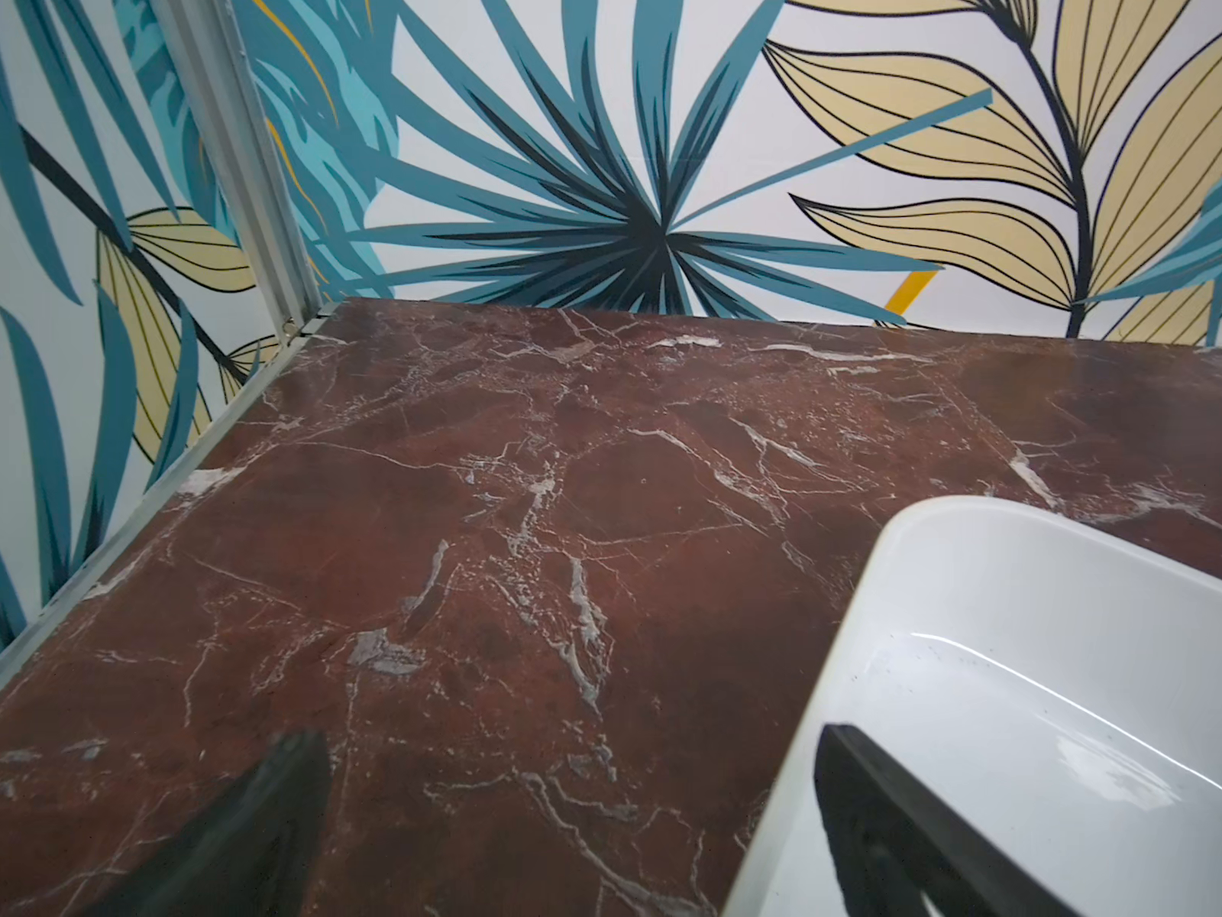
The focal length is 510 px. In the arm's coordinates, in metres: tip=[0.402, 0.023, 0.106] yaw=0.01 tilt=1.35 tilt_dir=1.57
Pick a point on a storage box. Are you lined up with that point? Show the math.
Storage box: at (1075, 602)
Spot straight below the gripper: (557, 891)
Gap right in the picture: about 0.183 m
Gap up in the picture: about 0.068 m
Picture right, in the arm's axes = (cos(yaw), sin(yaw)) = (cos(0.01), sin(0.01)) = (1.000, 0.010)
Picture up, in the arm's axes = (-sin(yaw), cos(yaw)) = (-0.010, 1.000)
Move = gap right * picture right + gap up * picture up = 0.183 * (1.000, 0.010) + 0.068 * (-0.010, 1.000) = (0.182, 0.070) m
New position = tip + move = (0.402, 0.023) + (0.182, 0.070) = (0.584, 0.093) m
Length of the move = sqrt(0.182^2 + 0.070^2) = 0.195 m
Lined up (within 0.02 m)? 0.195 >= 0.02, so no
